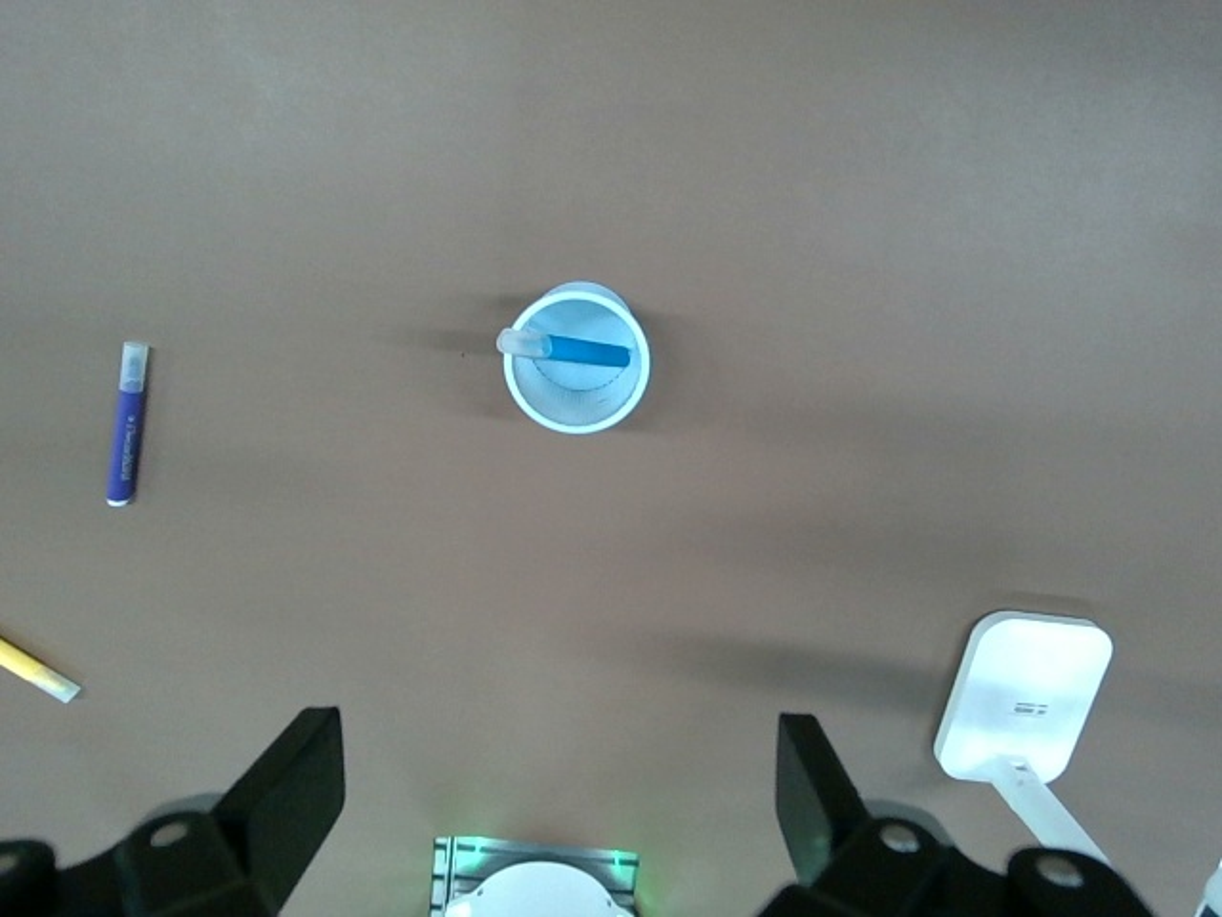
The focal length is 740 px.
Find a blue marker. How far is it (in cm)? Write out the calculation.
Pixel: (128, 411)
Endpoints: (119, 506), (137, 342)
Size in pixels = √((137 − 119)² + (506 − 342)²) = 165 px
Real size ≈ 13.1 cm
Distance = focal length × real size / size in pixels = 740 × 13.1 / 165 = 58.8 cm
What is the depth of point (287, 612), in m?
0.618
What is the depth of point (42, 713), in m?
0.645
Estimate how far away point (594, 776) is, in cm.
67.6
